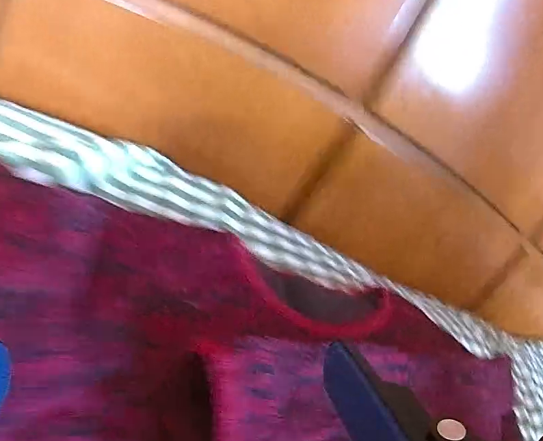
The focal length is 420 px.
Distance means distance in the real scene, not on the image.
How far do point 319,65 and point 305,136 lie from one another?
79 mm

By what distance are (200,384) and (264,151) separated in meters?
0.297

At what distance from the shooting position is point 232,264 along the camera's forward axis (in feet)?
0.980

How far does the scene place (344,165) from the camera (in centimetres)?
48.1

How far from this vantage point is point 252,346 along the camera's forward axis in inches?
8.16

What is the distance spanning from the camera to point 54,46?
1.157 ft

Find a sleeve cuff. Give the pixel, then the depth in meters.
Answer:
[237, 430], 0.179 meters

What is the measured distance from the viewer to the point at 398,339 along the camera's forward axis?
1.153ft

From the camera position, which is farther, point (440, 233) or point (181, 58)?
point (440, 233)

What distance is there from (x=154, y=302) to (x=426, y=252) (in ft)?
1.489

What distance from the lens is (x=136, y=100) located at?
0.402 metres

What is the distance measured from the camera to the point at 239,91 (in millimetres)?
415

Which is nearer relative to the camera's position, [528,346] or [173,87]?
[173,87]

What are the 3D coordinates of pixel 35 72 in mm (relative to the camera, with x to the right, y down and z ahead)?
(-233, -156, 362)

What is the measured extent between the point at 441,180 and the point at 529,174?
0.164 meters

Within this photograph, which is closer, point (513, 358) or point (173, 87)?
point (173, 87)

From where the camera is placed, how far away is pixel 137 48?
1.221ft

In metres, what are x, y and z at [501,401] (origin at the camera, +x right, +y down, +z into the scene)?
(0.233, 0.167, 0.339)
